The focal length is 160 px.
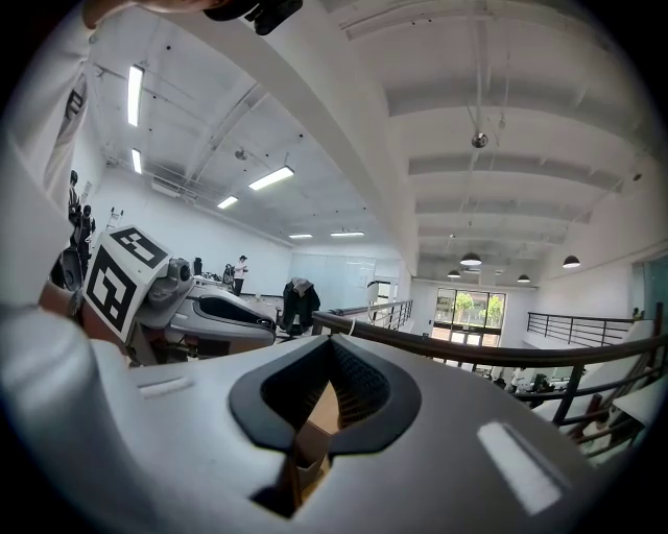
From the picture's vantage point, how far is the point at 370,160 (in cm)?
120.6

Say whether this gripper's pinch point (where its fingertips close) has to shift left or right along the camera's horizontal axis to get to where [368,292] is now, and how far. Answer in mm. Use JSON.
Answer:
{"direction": "right", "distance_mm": 178}

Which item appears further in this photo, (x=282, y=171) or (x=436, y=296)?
(x=436, y=296)

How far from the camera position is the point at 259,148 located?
2.580m

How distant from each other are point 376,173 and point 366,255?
4.255 metres

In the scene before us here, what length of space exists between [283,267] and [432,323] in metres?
6.649

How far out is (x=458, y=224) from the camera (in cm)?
387.5

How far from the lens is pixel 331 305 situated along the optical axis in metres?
5.587

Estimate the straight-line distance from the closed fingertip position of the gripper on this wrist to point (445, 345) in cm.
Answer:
73.7

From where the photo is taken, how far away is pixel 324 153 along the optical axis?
2.674 m

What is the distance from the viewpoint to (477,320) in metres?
4.644

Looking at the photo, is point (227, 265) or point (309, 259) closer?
point (227, 265)

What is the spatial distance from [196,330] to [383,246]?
557.1cm

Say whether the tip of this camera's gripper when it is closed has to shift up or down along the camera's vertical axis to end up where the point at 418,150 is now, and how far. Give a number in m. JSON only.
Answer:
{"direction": "up", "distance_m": 2.009}

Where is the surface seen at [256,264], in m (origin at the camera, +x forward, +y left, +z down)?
(5.958, 3.210, 0.055)

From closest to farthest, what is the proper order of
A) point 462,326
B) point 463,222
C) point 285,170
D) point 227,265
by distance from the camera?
point 285,170, point 227,265, point 463,222, point 462,326

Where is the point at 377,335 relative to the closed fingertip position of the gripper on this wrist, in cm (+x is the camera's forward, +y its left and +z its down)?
(62.7, -21.3, 30.9)

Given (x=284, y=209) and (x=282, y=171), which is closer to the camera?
(x=282, y=171)

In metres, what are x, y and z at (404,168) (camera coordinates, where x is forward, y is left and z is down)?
(2.596, -1.298, -1.798)

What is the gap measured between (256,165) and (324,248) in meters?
3.712

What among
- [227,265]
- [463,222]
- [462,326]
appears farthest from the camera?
[462,326]

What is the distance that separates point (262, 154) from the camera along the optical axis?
276.8 centimetres

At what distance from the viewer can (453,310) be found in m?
5.171

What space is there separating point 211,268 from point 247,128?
182.09 inches

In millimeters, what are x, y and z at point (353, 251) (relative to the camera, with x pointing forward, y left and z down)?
(5680, -629, -406)

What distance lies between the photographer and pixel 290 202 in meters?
4.872

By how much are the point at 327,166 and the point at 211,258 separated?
485.4 cm
